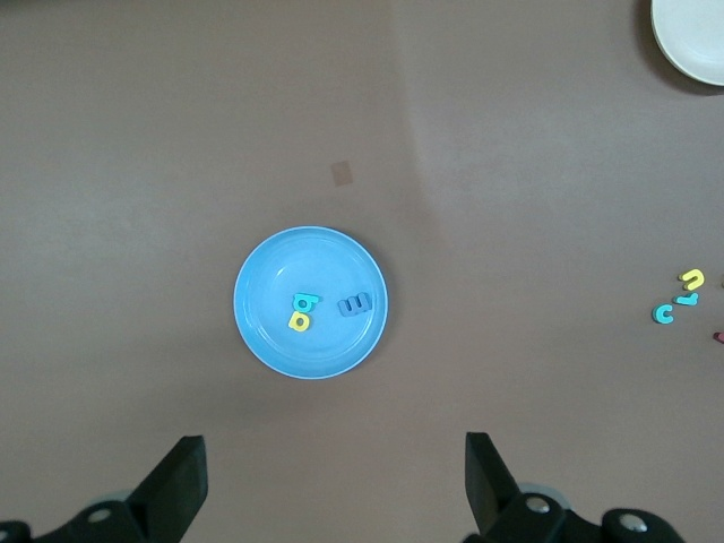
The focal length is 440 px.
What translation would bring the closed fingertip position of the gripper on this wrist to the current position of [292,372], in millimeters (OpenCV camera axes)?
(-86, 64, 412)

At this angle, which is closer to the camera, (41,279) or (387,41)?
(387,41)

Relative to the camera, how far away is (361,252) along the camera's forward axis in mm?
558

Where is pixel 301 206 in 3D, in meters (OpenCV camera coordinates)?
(-0.083, -0.091, 0.572)

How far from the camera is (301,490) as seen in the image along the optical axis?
1.999 feet

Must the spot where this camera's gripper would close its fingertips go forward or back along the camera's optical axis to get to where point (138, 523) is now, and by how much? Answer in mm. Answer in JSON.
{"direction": "back", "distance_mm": 57}

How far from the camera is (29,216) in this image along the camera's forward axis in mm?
587

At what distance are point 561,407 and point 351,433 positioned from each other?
286 mm

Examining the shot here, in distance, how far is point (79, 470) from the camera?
0.618 m

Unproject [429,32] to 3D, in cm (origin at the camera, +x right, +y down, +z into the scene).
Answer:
(8.0, -30.6, 54.6)

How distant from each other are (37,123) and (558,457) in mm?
827

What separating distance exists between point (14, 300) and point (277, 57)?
48.8 cm

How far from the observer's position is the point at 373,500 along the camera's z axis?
0.607 m

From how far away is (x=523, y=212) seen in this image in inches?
22.16

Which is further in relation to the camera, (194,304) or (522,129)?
(194,304)

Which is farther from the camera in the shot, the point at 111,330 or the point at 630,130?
the point at 111,330

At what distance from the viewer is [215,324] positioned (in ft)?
1.941

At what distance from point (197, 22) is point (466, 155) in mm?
384

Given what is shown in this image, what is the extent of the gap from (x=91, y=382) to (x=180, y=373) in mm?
129

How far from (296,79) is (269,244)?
0.701ft

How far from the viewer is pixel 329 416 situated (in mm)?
598

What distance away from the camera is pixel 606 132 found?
550 millimetres

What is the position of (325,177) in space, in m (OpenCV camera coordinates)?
(-0.052, -0.129, 0.567)

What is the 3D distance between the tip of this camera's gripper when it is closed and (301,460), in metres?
0.488

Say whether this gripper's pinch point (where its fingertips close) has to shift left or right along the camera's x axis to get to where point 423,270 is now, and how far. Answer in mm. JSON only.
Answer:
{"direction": "right", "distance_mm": 86}
